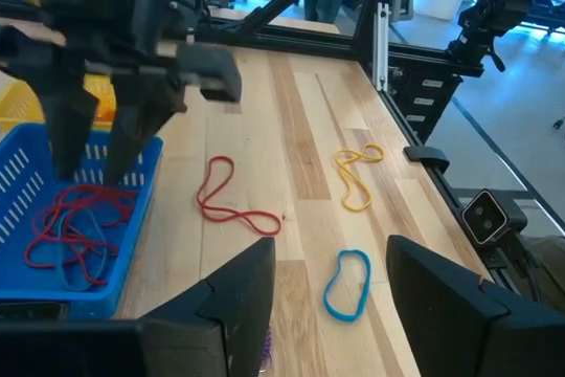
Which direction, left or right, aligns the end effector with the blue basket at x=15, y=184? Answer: Left
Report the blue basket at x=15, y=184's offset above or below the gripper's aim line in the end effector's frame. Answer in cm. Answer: Down: 3 cm
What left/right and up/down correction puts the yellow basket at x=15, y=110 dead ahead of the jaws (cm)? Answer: Left: 27 cm; up: 2 cm
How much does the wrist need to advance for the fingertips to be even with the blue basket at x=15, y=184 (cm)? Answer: 15 cm
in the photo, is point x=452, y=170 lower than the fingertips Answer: No
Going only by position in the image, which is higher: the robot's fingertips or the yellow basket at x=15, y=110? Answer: The yellow basket at x=15, y=110
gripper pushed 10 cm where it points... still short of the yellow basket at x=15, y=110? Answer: Yes
